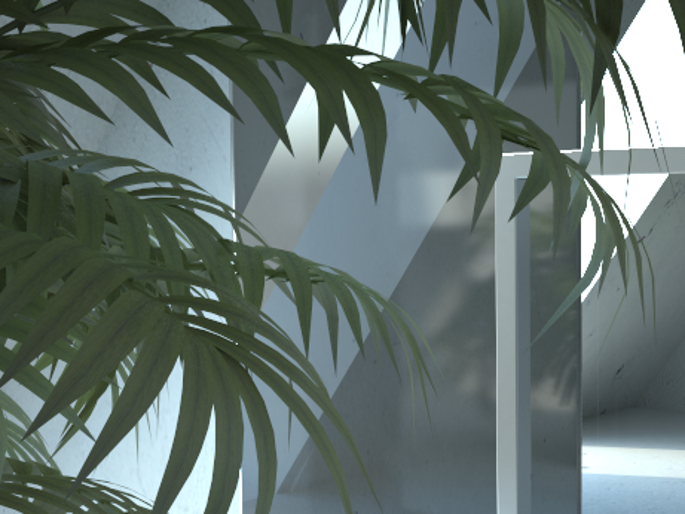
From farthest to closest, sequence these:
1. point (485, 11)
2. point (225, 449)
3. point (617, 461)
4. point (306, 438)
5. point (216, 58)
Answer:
point (306, 438), point (617, 461), point (485, 11), point (216, 58), point (225, 449)

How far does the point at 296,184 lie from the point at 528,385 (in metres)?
0.55

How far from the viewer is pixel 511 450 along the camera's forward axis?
1.59 metres

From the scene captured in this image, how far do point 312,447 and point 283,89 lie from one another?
54 centimetres

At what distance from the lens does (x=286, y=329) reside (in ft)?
6.60

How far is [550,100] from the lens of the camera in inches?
66.3

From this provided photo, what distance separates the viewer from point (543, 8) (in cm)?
49

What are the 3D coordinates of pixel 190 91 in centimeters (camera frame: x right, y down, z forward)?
(-25, -27, 213)

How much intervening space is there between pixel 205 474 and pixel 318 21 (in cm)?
76

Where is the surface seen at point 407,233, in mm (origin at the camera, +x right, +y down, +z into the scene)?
(89, -31, 1845)

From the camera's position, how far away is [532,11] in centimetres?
49

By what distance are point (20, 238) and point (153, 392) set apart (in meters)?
0.11

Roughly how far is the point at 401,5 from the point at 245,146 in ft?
4.93

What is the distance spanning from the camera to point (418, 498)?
6.08 ft

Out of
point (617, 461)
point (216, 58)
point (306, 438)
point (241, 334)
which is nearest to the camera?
point (241, 334)

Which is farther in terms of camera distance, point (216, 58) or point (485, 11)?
point (485, 11)

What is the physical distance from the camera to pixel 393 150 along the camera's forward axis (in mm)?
1855

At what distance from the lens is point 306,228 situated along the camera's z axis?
1972 millimetres

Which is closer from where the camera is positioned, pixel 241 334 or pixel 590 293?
pixel 241 334

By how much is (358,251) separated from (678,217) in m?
0.49

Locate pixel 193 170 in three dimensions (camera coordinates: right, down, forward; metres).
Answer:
(-0.24, -0.14, 2.13)

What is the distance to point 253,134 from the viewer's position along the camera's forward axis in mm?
2038

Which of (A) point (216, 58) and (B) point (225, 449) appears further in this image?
(A) point (216, 58)
